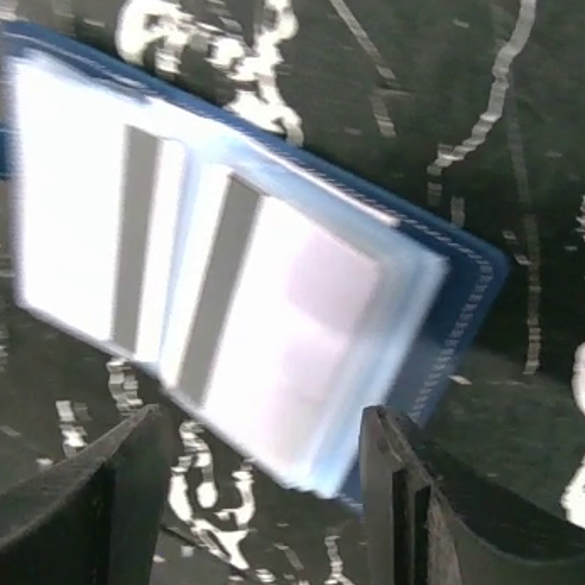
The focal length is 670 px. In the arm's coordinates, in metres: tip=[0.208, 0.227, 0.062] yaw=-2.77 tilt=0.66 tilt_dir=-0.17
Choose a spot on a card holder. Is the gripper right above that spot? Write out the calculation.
Card holder: pixel (289, 300)
Where the gripper would land: (348, 340)
Offset right in the picture ≈ -0.019 m
Offset up in the picture ≈ 0.006 m
Picture right, in the arm's axes = (cos(yaw), sin(yaw)) = (cos(-2.77), sin(-2.77)) = (-0.932, -0.363)
Picture up, in the arm's axes = (-sin(yaw), cos(yaw)) = (0.363, -0.932)
Move = offset right × picture right + offset up × picture up = -0.019 × (-0.932, -0.363) + 0.006 × (0.363, -0.932) = (0.020, 0.001) m
New position = tip + move = (0.208, 0.227) + (0.020, 0.001) = (0.228, 0.228) m
Distance to move = √(0.020² + 0.001²) = 0.02002 m
Lined up (within 0.02 m)? 0.02002 ≥ 0.02, so no
